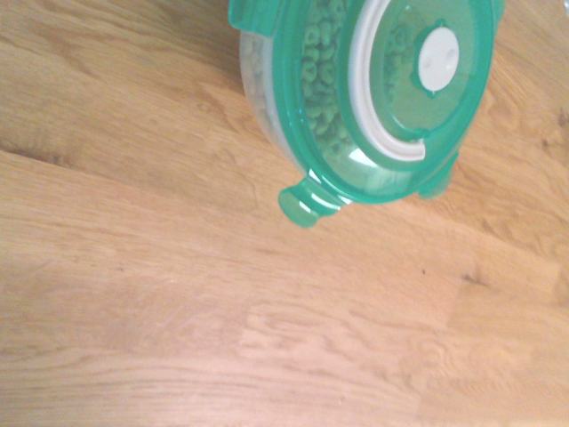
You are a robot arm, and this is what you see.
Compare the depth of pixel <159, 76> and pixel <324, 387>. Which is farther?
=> Pixel <324, 387>, I'd say.
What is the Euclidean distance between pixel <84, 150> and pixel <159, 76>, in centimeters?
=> Best guess: 5.9 centimetres.
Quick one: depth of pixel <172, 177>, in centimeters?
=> Depth: 32.9 centimetres.
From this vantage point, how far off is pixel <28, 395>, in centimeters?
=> I'd say 31.4 centimetres.
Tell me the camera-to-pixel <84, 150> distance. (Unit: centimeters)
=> Looks like 29.5 centimetres.
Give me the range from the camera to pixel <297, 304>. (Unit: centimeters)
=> Roughly 41.7 centimetres from the viewpoint.
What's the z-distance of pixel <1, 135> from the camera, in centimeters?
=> Looks like 27.0 centimetres.
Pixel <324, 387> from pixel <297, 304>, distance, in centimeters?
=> About 9.2 centimetres.
